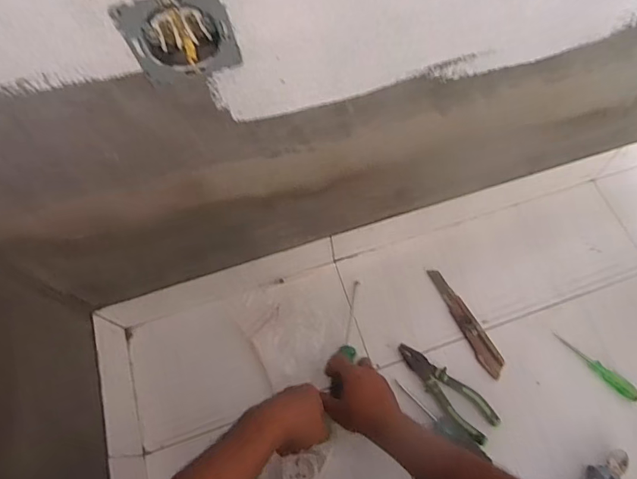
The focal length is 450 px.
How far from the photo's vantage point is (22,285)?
20.27 inches

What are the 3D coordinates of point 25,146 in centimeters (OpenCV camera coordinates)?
(-23.2, -7.4, 37.1)

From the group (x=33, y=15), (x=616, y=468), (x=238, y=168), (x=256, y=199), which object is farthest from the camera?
(x=616, y=468)

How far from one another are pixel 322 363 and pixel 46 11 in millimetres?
553

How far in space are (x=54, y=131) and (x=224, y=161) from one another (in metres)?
0.14

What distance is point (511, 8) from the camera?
1.256 ft

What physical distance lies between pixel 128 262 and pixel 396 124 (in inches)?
14.73

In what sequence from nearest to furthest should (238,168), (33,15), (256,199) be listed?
(33,15)
(238,168)
(256,199)

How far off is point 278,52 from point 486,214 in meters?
0.55

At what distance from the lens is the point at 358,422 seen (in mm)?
571

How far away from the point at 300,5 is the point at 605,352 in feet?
2.23

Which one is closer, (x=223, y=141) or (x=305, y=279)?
(x=223, y=141)

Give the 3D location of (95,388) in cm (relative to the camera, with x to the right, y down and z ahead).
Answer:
(-28.9, 19.4, 60.3)

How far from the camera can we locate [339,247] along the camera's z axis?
77.3 centimetres

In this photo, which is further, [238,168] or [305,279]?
[305,279]

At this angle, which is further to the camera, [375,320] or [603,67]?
[375,320]

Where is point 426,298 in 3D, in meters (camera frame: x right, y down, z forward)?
(0.180, 0.098, 0.738)

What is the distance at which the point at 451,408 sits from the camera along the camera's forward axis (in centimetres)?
65.0

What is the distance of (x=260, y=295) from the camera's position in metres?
0.75

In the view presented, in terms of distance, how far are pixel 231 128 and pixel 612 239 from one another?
68.7 cm

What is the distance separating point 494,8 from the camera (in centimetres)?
37.7

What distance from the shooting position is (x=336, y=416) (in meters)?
0.61

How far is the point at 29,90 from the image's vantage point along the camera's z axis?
32.3cm
